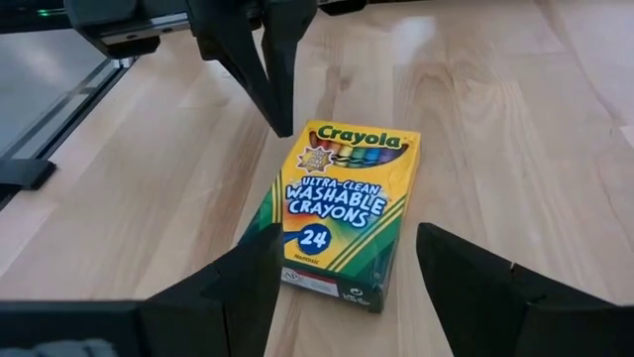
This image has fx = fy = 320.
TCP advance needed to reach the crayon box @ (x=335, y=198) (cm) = 5.7
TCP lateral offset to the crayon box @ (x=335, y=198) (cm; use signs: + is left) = 0.2
